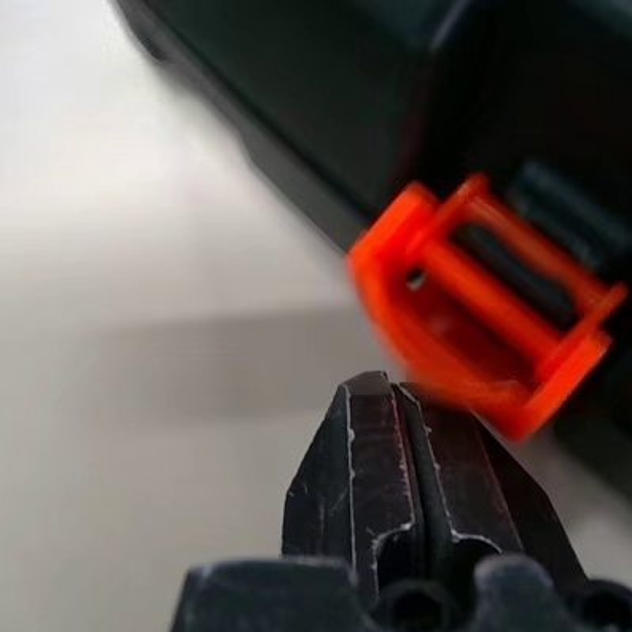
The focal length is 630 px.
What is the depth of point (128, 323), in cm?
11.5
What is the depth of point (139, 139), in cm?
13.0
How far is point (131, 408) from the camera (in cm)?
10.8
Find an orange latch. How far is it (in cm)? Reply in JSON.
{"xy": [492, 309], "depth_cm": 7.7}
